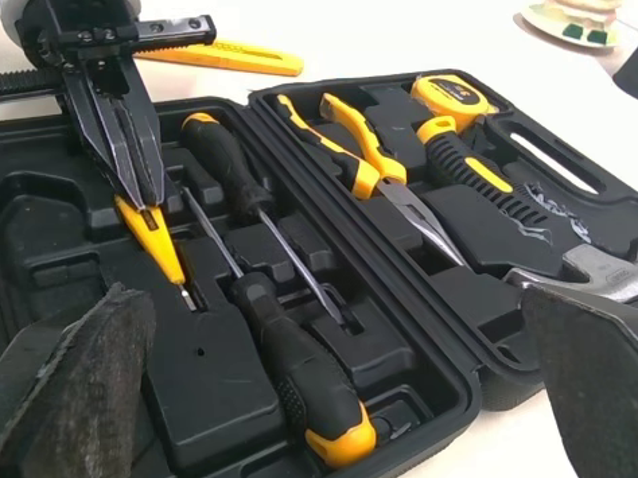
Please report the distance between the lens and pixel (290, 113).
12.2 in
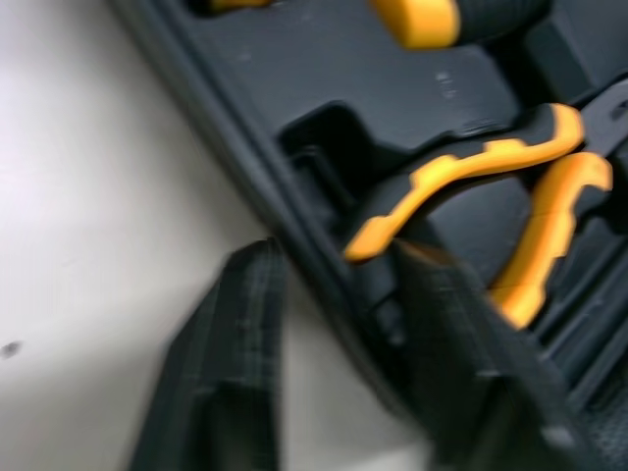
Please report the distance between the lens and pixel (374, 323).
3.6 in
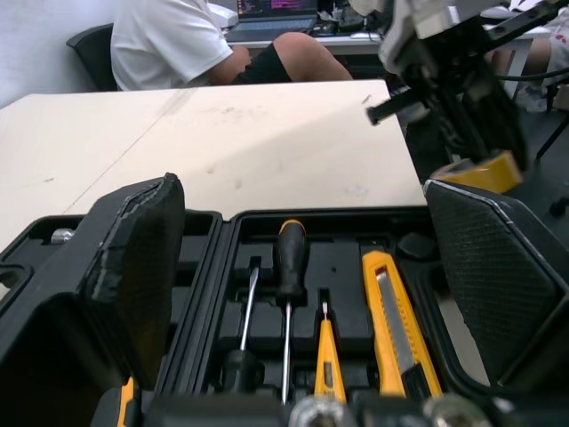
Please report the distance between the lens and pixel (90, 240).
2.4 in
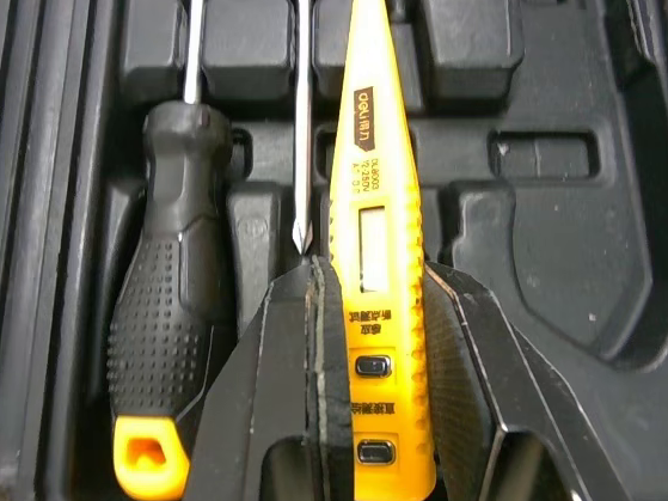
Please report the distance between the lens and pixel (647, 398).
4.1 in
